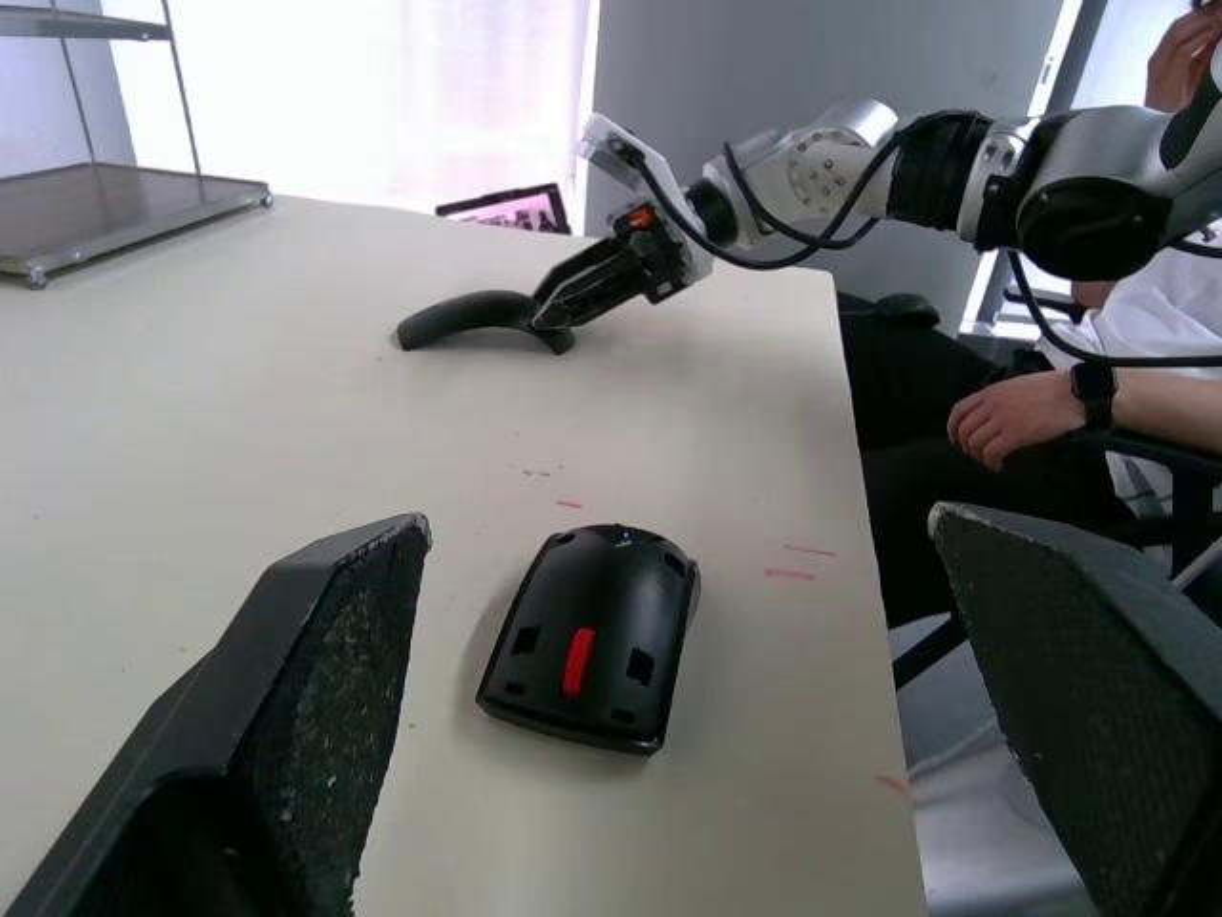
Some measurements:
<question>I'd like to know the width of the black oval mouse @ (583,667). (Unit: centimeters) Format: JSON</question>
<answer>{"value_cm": 5.5}</answer>
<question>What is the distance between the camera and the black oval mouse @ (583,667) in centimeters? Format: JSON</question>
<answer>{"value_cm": 21.9}</answer>
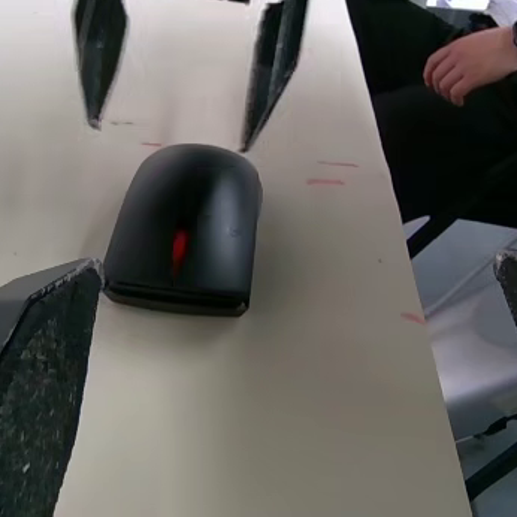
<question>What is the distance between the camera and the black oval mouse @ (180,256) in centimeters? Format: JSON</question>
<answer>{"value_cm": 22.6}</answer>
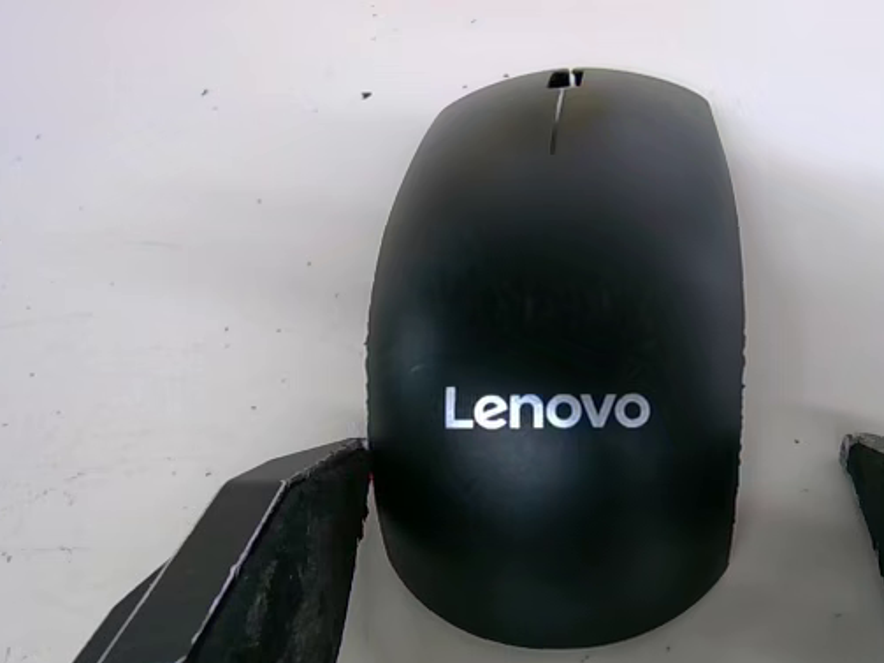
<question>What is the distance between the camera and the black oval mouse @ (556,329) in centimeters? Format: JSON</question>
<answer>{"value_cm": 8.9}</answer>
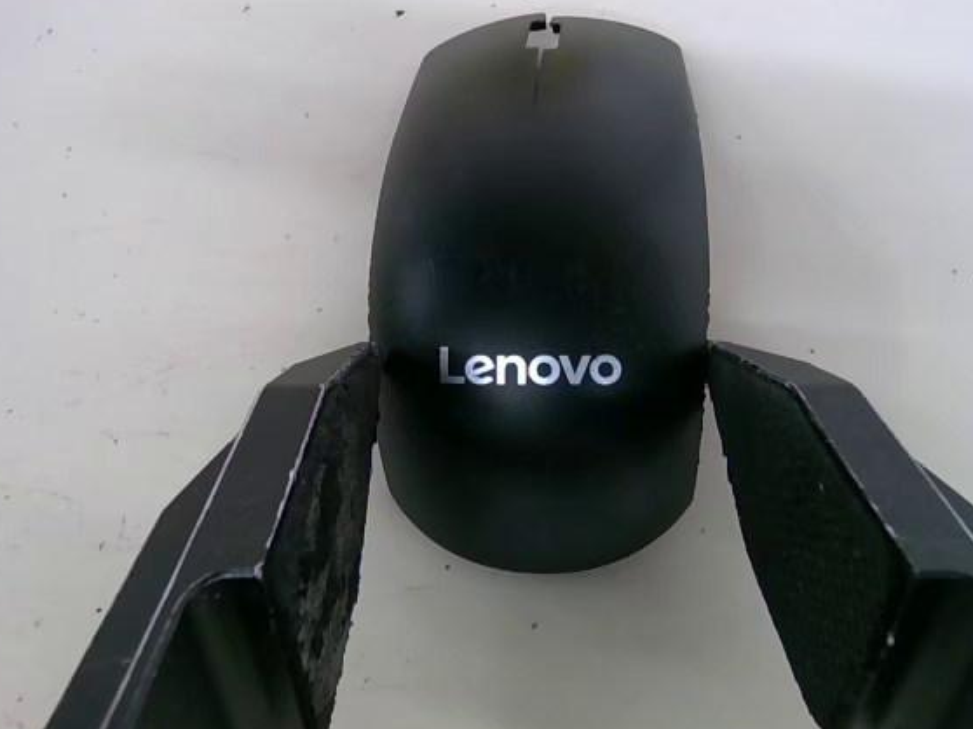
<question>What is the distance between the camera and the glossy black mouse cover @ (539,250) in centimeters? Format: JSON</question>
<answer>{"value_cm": 9.5}</answer>
